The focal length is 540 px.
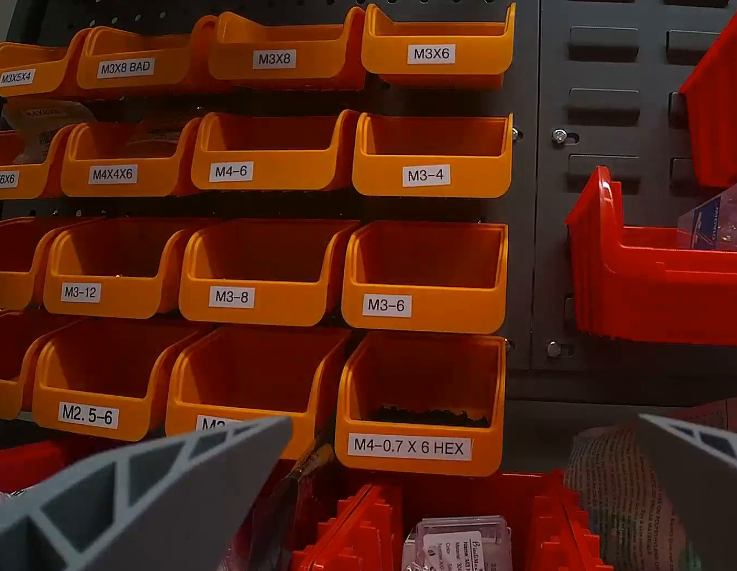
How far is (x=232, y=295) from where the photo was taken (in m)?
0.32

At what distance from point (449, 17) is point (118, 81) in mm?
241

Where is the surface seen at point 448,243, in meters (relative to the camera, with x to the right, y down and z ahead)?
(0.051, -0.028, 0.348)

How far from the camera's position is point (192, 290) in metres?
0.33

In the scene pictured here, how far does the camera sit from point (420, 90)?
392mm

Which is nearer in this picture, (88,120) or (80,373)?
(80,373)

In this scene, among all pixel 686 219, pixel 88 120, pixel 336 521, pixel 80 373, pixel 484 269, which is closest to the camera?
pixel 336 521

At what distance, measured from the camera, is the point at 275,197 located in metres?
0.41

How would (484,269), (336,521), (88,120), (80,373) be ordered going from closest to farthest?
(336,521) → (484,269) → (80,373) → (88,120)

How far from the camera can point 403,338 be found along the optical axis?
1.125 feet

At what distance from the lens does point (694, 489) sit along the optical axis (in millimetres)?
81

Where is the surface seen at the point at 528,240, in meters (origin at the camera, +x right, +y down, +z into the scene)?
(0.110, -0.031, 0.362)

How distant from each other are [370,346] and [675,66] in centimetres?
29.7

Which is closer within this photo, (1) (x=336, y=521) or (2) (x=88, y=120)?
(1) (x=336, y=521)

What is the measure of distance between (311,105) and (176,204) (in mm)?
129

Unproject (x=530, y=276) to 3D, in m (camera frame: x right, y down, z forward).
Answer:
(0.111, -0.006, 0.359)

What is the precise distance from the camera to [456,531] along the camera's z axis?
10.59 inches

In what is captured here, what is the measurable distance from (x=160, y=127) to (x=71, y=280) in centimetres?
13.8

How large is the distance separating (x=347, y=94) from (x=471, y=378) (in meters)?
0.23

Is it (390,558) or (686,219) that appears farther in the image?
(686,219)

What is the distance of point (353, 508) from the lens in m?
0.26

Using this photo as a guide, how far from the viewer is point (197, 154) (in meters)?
0.34

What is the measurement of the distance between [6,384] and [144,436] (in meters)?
0.11
